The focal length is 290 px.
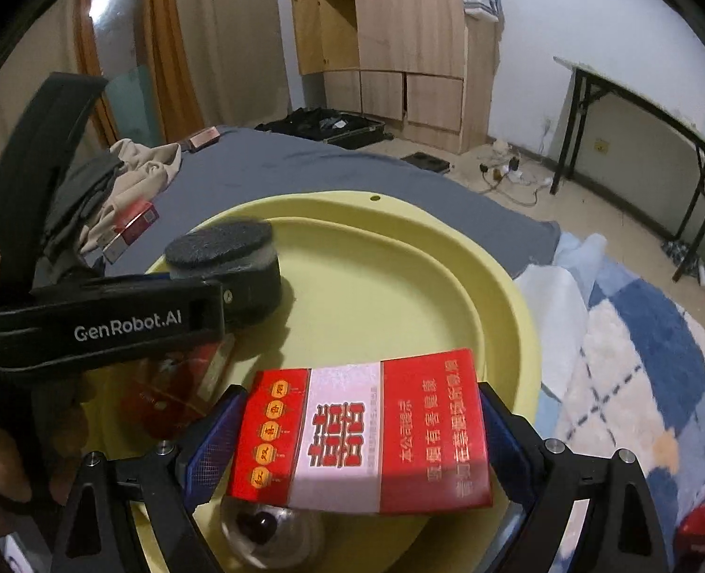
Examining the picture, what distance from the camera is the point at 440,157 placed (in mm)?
1398

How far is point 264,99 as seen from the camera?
1596 millimetres

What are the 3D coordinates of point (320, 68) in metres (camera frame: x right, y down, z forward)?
(-0.221, -1.497, 1.563)

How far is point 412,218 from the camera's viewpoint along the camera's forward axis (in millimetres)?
179

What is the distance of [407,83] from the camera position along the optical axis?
1.330m

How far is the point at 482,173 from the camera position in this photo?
49.48 inches

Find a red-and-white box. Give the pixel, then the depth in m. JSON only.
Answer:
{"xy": [359, 431], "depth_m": 0.089}

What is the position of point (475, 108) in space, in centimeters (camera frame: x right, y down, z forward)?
(69.0, -102.8, 131.7)

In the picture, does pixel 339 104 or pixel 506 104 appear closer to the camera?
pixel 506 104

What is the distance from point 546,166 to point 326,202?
1.802 meters

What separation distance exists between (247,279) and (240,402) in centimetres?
7.4

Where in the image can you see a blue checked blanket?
(637, 361)

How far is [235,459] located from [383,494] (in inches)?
2.20

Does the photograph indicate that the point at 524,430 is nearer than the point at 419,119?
Yes

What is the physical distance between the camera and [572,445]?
99 mm

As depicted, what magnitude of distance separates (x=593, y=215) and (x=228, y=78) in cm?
217.1

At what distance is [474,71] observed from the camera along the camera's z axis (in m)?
1.120

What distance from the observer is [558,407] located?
0.116 m

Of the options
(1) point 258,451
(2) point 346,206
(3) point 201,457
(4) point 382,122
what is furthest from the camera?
(4) point 382,122
